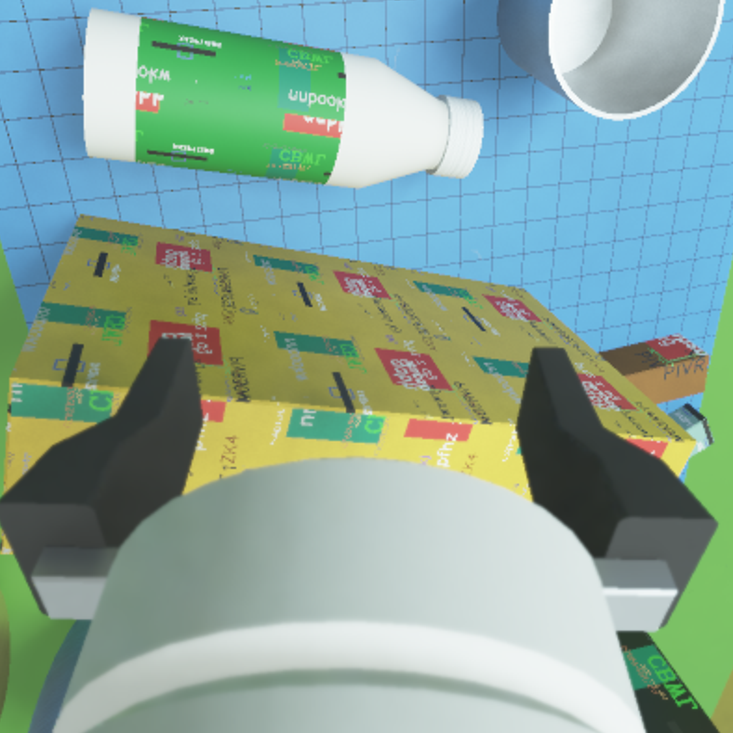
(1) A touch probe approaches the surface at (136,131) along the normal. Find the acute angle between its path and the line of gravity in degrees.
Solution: ~23 deg
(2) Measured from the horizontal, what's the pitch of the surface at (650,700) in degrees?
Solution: ~90 deg
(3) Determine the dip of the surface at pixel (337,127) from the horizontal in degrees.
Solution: ~3 deg
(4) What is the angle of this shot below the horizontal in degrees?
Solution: ~57 deg
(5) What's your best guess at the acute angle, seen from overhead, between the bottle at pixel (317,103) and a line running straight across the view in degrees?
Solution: ~10 deg
